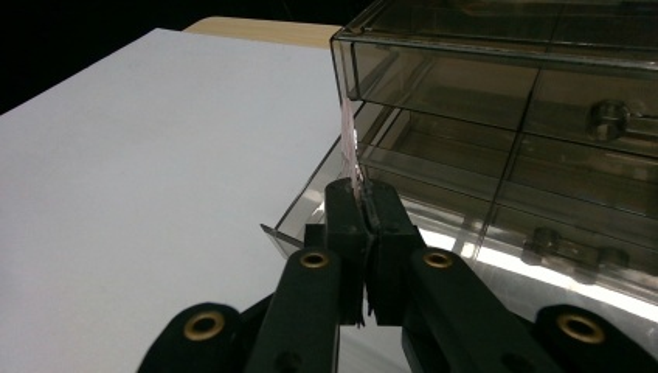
Would you say the point at (x=120, y=62) or the point at (x=157, y=297) is farther from the camera?
point at (x=120, y=62)

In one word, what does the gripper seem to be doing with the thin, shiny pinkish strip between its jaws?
Holding

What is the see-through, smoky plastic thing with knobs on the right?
A set of clear drawers

distance from camera to the spot located at (x=404, y=167), in millimetres? Just the number.
177

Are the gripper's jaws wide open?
No, the jaws are closed together.

Roughly how far is the point at (x=157, y=297) from the spot located at (x=404, y=167) in the actual scene, in millimetres? Just the number.
157

